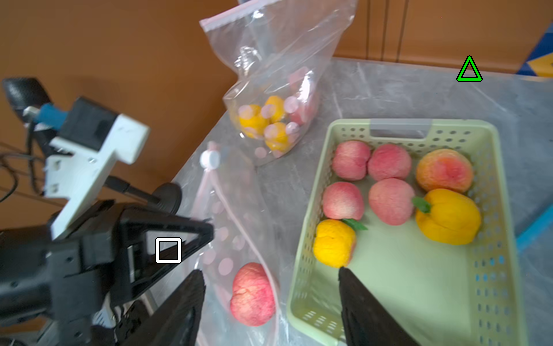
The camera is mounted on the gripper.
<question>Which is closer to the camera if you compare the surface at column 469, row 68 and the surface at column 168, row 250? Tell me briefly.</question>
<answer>Going with the surface at column 168, row 250.</answer>
